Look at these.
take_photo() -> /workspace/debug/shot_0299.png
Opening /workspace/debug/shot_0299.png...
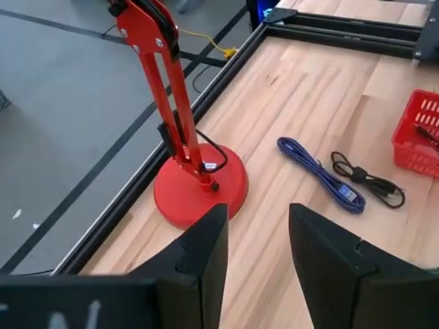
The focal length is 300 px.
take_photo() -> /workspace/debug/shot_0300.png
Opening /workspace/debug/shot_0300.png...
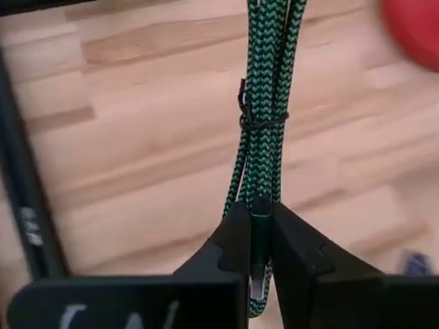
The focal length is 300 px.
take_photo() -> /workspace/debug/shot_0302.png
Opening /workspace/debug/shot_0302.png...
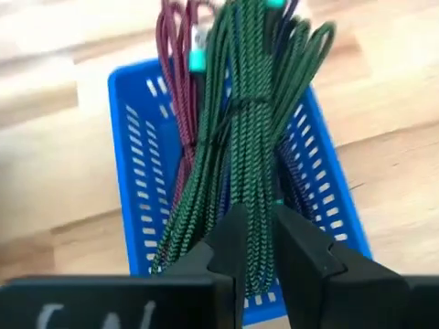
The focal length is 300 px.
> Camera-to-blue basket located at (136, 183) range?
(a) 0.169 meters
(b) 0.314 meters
a
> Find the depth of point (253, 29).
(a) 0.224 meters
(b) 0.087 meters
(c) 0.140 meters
c
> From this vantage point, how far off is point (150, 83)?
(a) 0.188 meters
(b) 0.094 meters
a
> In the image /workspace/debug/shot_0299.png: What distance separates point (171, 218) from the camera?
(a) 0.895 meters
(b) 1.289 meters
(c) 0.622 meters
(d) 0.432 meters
d
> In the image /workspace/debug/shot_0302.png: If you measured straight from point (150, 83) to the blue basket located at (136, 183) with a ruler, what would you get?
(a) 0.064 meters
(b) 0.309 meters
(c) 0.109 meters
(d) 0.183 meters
a
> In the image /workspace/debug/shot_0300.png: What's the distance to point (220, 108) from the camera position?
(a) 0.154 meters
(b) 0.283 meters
b
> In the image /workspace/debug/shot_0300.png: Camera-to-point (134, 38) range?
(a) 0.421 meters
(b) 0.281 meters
b
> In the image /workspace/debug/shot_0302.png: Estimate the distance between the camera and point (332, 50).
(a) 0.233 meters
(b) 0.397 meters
a
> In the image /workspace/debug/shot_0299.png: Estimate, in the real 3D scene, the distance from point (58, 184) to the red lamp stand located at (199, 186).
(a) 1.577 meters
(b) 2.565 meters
a
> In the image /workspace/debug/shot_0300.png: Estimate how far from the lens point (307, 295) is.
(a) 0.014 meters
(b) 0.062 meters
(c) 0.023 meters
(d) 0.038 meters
b
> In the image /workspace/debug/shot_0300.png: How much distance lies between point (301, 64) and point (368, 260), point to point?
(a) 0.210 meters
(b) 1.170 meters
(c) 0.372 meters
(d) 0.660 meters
a
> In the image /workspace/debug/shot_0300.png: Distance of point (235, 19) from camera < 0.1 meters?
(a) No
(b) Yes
a
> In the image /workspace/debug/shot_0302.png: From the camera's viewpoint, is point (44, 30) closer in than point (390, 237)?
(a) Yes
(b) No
b
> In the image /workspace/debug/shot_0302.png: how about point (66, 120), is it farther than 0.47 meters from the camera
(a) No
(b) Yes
a
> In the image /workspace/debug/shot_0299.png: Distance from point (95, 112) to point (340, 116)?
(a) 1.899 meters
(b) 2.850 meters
a
